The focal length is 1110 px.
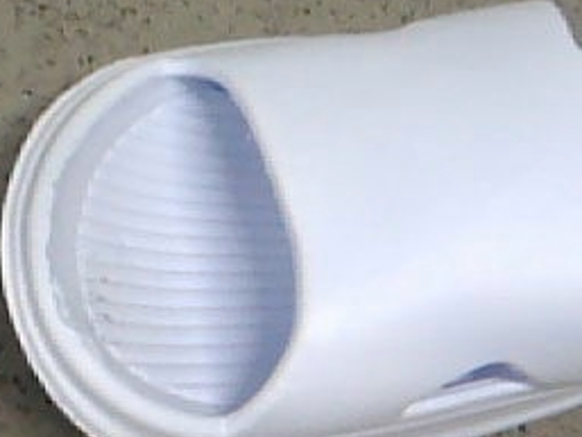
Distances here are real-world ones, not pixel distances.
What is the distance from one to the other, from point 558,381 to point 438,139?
0.183 ft

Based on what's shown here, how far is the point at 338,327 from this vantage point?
0.206m

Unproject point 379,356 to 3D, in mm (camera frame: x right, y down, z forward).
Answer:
(17, 26, 209)

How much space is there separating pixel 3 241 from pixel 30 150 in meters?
0.021

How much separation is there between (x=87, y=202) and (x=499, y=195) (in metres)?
0.082

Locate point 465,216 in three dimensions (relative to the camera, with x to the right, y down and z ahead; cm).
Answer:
(3.5, 0.0, 22.0)

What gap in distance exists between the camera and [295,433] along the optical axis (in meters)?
0.210

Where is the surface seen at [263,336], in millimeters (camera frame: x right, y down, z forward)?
(-5, 22, 213)

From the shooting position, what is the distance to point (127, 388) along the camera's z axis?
197 mm

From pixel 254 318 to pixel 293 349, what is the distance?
16 mm

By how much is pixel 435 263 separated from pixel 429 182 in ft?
0.056

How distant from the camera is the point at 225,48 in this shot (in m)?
0.239

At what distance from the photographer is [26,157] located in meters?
0.215

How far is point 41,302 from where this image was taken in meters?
0.196

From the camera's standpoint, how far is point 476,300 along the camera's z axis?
21.4cm

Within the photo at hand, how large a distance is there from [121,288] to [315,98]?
0.179 feet

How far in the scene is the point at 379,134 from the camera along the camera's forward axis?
0.731 feet

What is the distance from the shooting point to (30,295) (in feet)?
0.647
